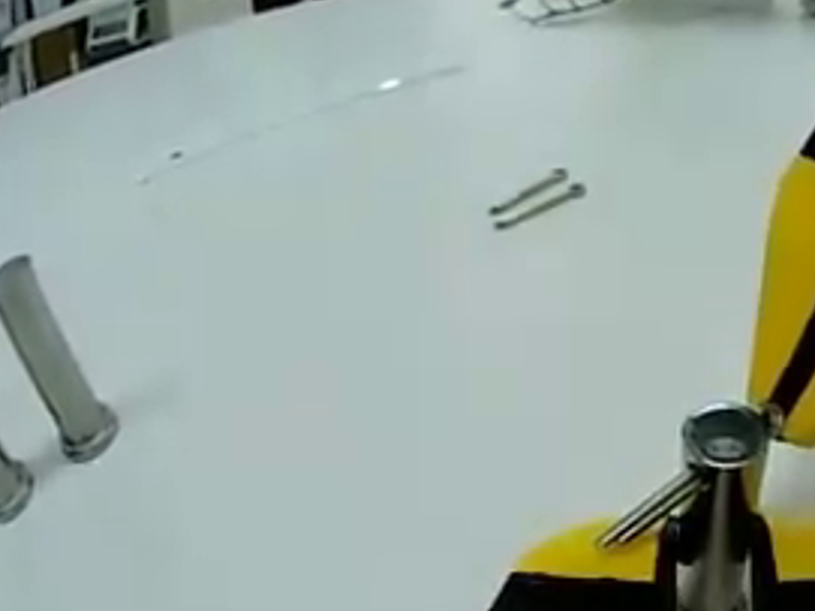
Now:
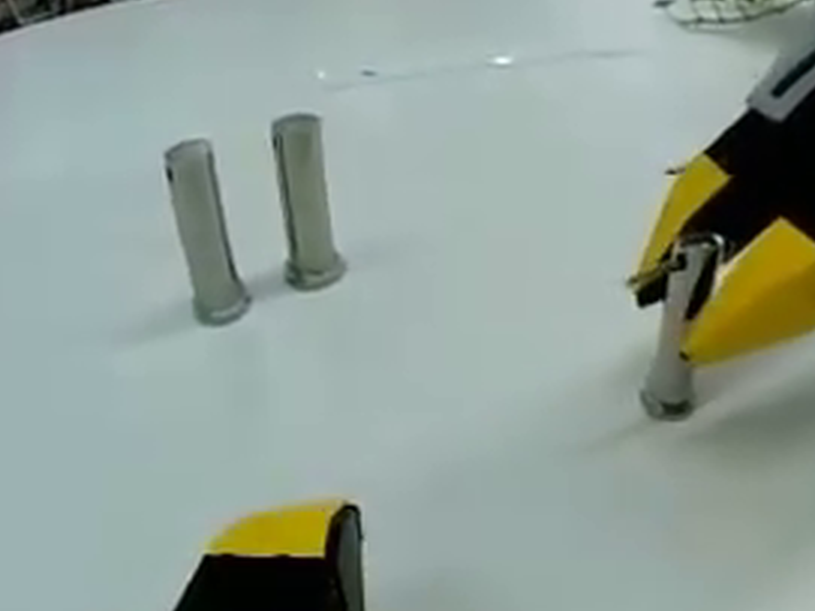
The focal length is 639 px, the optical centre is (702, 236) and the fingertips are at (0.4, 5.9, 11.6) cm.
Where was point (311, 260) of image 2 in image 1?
[74, 424]
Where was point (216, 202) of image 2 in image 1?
out of view
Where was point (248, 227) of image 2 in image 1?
[3, 398]
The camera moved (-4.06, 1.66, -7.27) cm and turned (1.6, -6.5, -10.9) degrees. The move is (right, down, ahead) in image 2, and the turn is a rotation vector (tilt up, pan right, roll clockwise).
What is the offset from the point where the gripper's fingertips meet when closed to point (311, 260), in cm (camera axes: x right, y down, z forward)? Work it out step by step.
Match in image 1: (74, 424)
Lens distortion: too large to triangulate
Depth ≈ 21.2 cm
Right of the camera ≈ -15.1 cm
Down from the camera ≈ 0.9 cm
From the fingertips = (right, down, depth) - fingertips = (-15.1, 0.9, 21.2) - (0.4, 5.9, 11.6) = (-15.5, -5.0, 9.6) cm
Would the fingertips close on that exact spot? no
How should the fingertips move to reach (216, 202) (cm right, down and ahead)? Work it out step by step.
Match in image 1: out of view, so can't triangulate
Depth ≈ 17.2 cm
Right of the camera ≈ -16.7 cm
Down from the camera ≈ -1.2 cm
From the fingertips = (right, down, depth) - fingertips = (-16.7, -1.2, 17.2) - (0.4, 5.9, 11.6) = (-17.1, -7.1, 5.6) cm
Would the fingertips close on that exact spot? no
